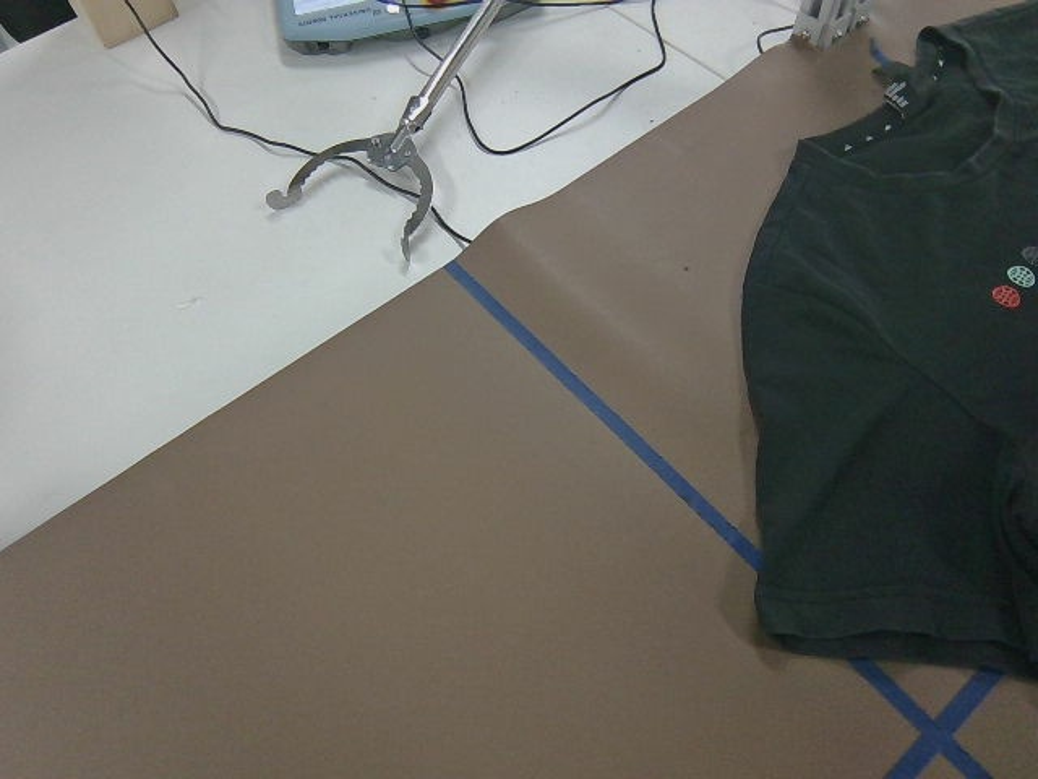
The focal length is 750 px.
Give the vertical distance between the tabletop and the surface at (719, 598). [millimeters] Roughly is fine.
Approximately 0 mm
